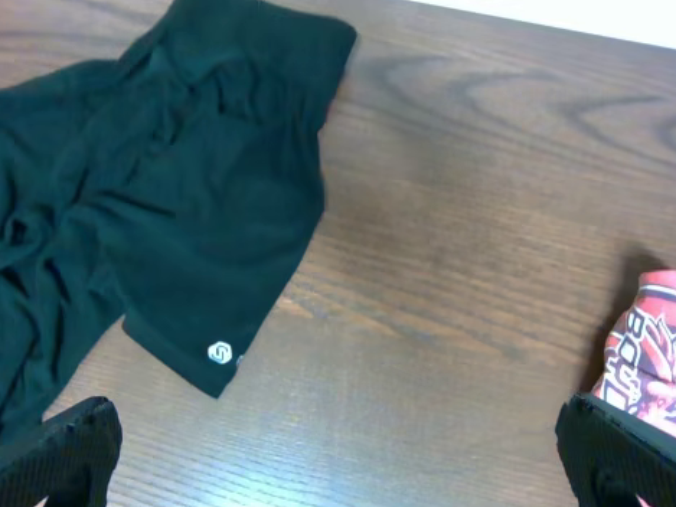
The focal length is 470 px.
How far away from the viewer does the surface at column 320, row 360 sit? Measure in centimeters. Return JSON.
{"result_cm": 38.7}
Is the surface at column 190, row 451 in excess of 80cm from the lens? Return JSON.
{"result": false}
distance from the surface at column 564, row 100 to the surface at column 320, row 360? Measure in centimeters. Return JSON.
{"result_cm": 34.8}
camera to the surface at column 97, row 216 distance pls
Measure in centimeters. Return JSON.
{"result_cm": 39.4}
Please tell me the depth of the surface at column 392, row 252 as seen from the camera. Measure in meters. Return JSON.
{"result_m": 0.414}
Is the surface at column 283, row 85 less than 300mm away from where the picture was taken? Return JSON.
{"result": false}
